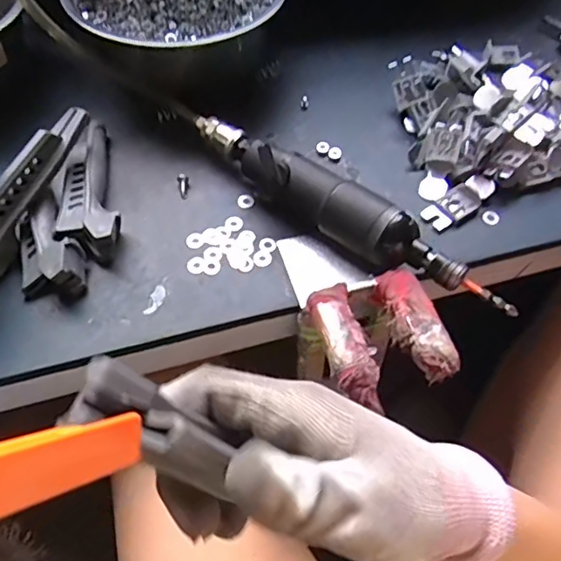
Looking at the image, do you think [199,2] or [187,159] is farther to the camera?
[199,2]

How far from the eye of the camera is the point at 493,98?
0.438m

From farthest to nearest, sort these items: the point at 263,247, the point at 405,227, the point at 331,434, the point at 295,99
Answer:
the point at 295,99, the point at 263,247, the point at 405,227, the point at 331,434

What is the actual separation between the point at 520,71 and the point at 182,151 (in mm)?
313

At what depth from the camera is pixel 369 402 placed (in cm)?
29.2

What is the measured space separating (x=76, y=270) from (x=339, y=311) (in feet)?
0.572

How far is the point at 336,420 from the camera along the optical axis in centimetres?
18.8

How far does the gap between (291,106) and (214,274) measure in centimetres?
18.9

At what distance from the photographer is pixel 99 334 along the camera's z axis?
13.23 inches

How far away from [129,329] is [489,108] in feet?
1.069

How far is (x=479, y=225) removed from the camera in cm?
40.3

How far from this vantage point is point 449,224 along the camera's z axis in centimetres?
39.9

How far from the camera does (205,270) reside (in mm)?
369

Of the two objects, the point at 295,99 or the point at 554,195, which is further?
the point at 295,99

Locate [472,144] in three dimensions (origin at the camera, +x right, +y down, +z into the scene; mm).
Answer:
(154, -109, 429)

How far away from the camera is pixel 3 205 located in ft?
1.161

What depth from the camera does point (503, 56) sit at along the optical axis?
1.686 ft

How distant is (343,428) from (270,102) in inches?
13.86

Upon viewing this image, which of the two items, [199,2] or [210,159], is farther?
[199,2]

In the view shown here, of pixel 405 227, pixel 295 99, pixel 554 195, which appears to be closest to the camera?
pixel 405 227

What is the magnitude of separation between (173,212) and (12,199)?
11.0cm

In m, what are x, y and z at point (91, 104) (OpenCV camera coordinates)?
(-0.166, -0.154, 0.463)

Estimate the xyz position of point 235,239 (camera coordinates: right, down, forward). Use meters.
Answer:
(-0.033, -0.030, 0.385)
